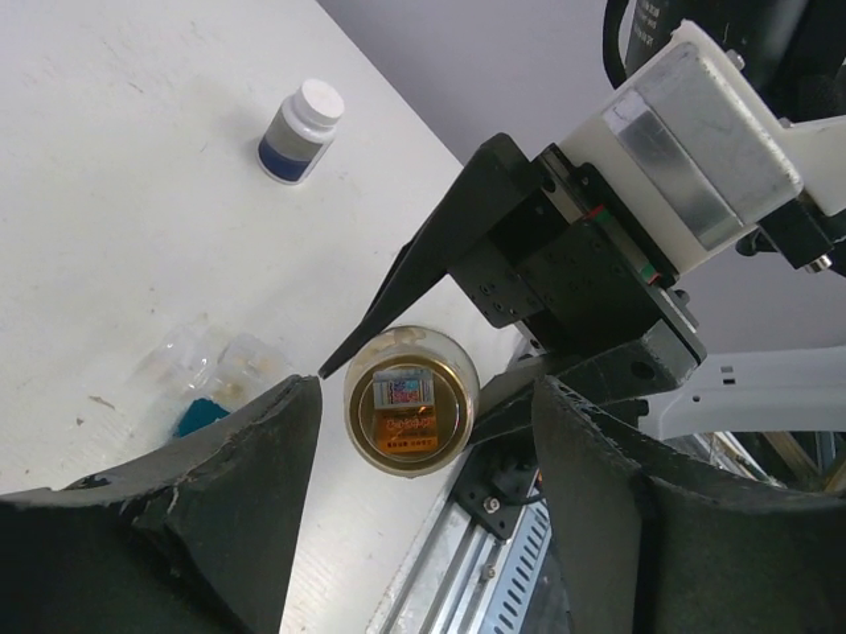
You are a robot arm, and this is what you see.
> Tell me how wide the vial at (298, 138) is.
47 mm
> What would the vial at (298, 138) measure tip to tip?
94 mm
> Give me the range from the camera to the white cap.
410 mm
